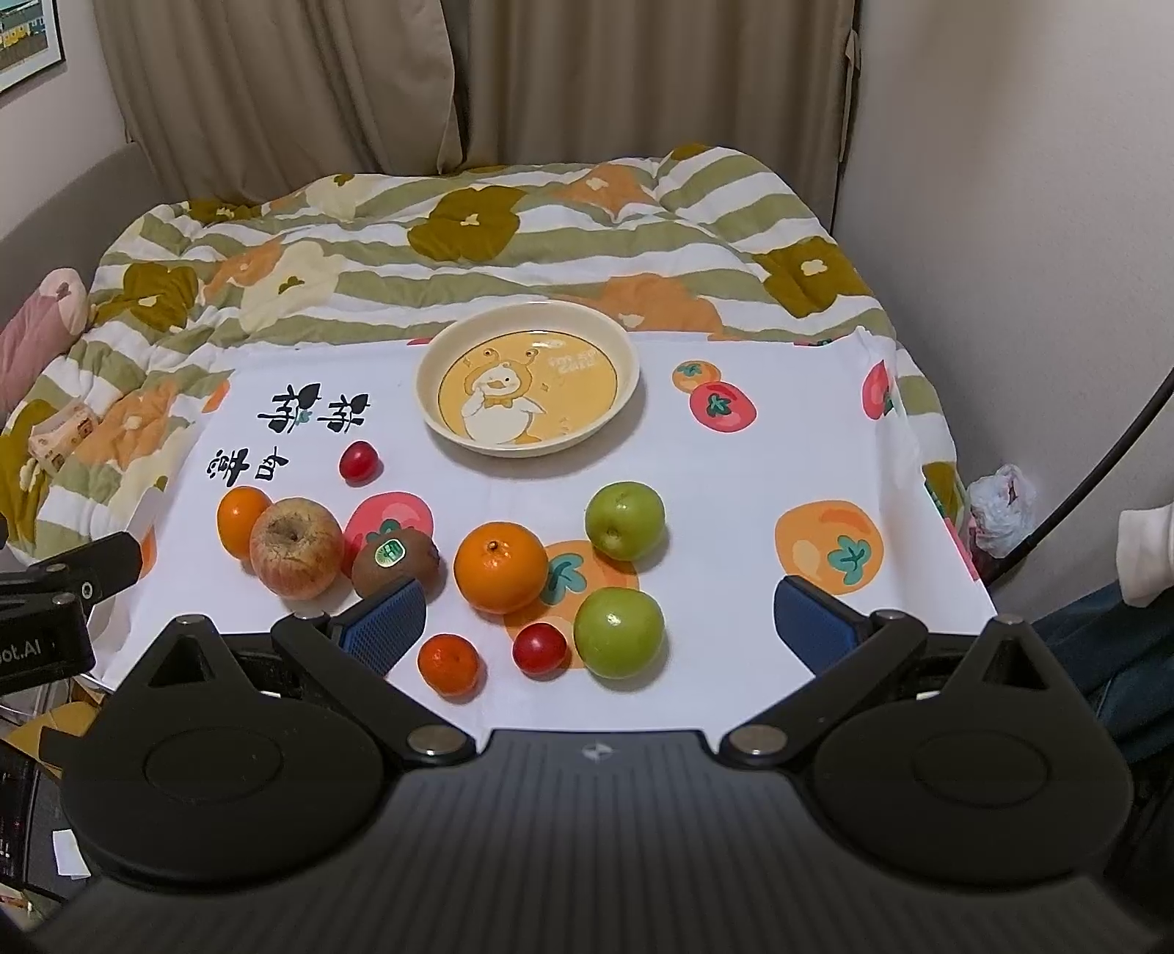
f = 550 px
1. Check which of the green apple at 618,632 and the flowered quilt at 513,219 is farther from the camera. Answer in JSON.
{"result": "flowered quilt"}
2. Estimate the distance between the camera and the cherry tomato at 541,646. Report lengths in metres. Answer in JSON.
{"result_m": 0.315}
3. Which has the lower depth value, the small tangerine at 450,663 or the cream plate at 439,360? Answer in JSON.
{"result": "small tangerine"}
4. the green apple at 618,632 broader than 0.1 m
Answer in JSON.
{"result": false}
